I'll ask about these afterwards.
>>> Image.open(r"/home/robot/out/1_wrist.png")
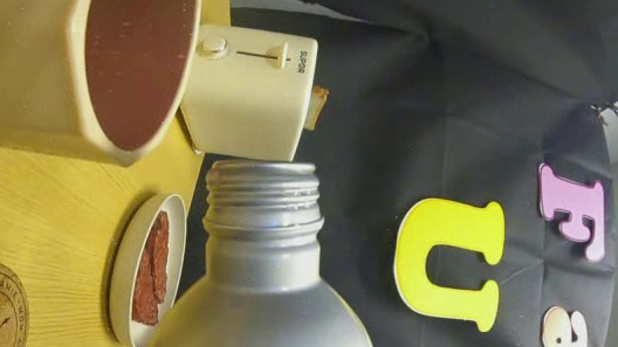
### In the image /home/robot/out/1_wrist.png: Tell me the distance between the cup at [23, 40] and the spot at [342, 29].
roughly 101.7 cm

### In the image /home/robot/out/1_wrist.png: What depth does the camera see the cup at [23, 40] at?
roughly 4.8 cm

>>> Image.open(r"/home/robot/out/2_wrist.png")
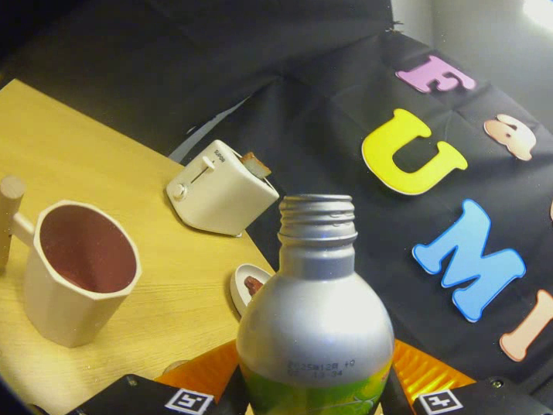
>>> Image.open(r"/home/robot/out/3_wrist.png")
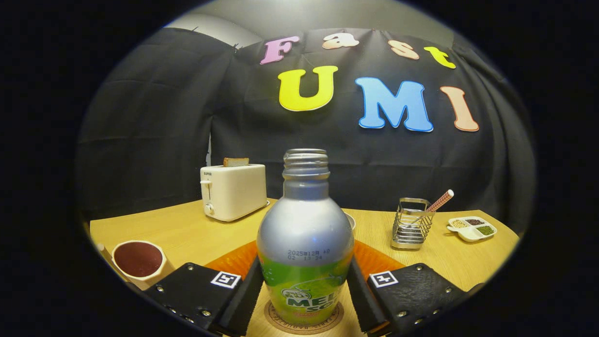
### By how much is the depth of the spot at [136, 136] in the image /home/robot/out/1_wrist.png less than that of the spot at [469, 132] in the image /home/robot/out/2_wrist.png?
57.1 cm

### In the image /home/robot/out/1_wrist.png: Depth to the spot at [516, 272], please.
roughly 80.1 cm

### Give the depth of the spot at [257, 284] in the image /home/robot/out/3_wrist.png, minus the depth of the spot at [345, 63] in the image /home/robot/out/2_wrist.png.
-84.9 cm

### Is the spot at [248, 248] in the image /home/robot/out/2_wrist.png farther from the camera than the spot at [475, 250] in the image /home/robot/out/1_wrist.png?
no

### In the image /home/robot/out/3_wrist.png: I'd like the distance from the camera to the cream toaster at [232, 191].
roughly 39.1 cm

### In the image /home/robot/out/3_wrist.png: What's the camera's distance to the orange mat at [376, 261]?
roughly 8.5 cm

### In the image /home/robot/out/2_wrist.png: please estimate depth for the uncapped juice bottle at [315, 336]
roughly 7.2 cm

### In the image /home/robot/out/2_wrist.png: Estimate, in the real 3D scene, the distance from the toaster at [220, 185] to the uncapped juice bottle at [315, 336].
roughly 41.3 cm

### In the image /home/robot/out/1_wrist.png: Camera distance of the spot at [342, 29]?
roughly 96.5 cm

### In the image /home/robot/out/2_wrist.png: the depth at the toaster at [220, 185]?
roughly 45.7 cm

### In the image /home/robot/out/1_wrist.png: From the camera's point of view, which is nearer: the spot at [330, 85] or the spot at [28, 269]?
the spot at [28, 269]

